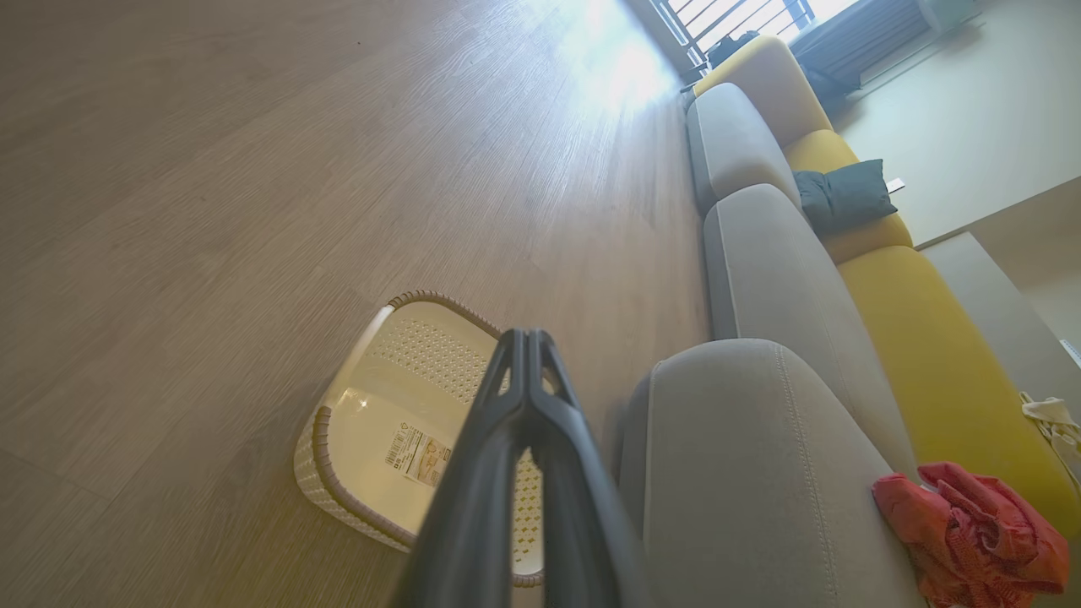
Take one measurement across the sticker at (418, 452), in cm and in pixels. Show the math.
Real size ≈ 5.3 cm
Endpoints: (407, 476), (427, 435)
Size in pixels = √((427 − 407)² + (476 − 435)²) = 46 px
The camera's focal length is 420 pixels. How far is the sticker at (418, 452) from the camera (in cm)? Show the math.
Distance from the camera = focal length × real size ÷ size in pixels = 420 × 5.3 ÷ 46 = 48.4 cm
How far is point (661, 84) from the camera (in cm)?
249.2
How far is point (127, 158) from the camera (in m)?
0.44
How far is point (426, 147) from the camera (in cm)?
78.8
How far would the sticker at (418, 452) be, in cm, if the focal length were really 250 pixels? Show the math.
Distance from the camera = focal length × real size ÷ size in pixels = 250 × 5.3 ÷ 46 = 28.8 cm
